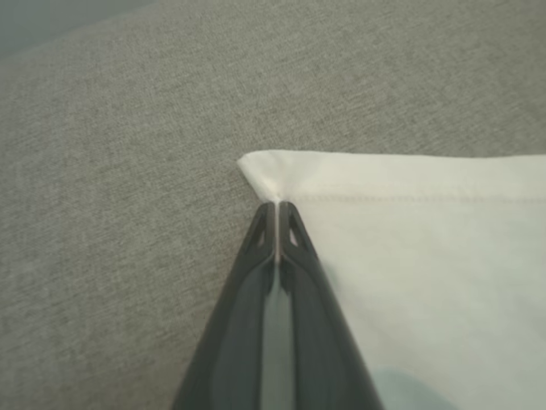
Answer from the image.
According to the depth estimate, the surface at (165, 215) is 98 millimeters from the camera.
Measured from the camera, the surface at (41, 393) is 80 millimeters away.
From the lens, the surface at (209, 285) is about 90 millimeters away.
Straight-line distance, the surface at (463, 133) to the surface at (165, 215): 117 millimeters.
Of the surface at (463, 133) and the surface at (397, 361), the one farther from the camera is the surface at (463, 133).
